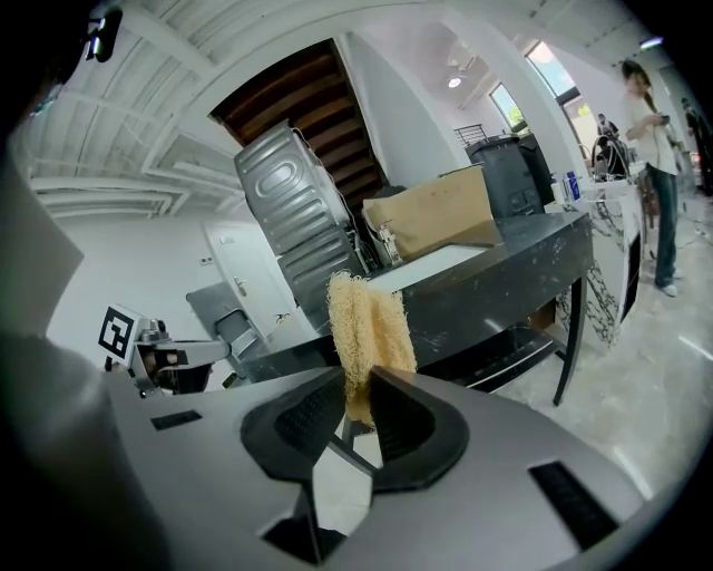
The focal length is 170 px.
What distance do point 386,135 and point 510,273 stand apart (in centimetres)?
203.3

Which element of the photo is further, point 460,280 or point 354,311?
point 460,280

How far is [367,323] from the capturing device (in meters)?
0.108

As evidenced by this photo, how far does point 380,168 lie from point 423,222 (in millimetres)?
2059

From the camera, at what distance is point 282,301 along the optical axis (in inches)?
126.23

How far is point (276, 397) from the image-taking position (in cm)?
6.1

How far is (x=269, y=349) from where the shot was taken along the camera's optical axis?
0.371m

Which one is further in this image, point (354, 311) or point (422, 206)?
point (422, 206)

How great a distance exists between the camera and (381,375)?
0.301ft

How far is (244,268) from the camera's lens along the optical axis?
257.0 centimetres

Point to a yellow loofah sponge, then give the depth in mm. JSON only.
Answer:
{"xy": [368, 322], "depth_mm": 108}

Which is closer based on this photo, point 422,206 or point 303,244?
point 422,206

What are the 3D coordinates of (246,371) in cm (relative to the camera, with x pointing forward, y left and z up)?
(36.5, 29.4, -23.0)

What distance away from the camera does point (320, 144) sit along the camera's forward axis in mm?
1590

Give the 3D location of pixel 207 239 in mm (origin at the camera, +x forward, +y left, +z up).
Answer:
(1987, 2271, 679)

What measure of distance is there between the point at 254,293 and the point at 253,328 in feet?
2.499

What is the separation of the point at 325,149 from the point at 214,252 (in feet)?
7.031

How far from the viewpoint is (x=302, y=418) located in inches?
2.54
